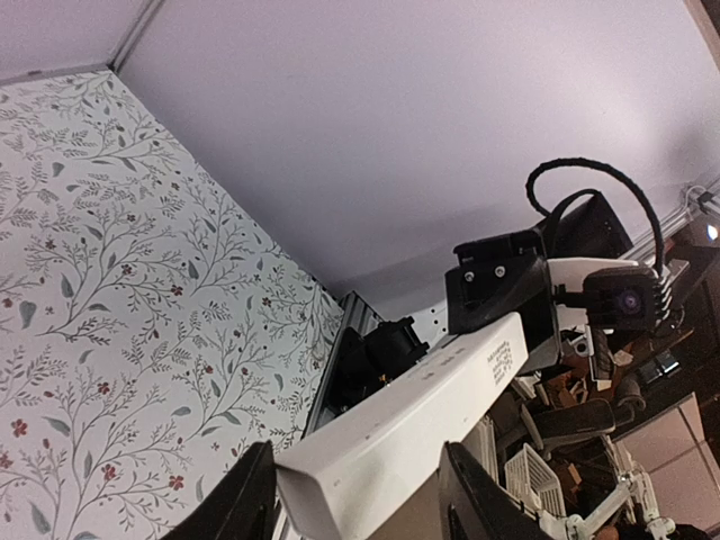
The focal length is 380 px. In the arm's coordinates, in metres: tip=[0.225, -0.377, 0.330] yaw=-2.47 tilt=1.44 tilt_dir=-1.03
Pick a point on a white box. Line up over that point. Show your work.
White box: pixel (426, 394)
Going straight down, the gripper lands at: (357, 463)
Error right in the picture ≈ 0.022 m
Error up in the picture ≈ 0.030 m
Picture right, in the arm's axes = (cos(yaw), sin(yaw)) = (cos(-2.47), sin(-2.47)) = (-0.783, -0.622)
Picture up, in the arm's axes = (-sin(yaw), cos(yaw)) = (0.622, -0.783)
Move = error right × picture right + error up × picture up = 0.022 × (-0.783, -0.622) + 0.030 × (0.622, -0.783) = (0.001, -0.037) m
Goal = tip + move = (0.225, -0.377) + (0.001, -0.037) = (0.226, -0.414) m
Distance to move = √(0.001² + (-0.037)²) = 0.037 m
Already lined up (within 0.02 m)? 0.037 ≥ 0.02, so no
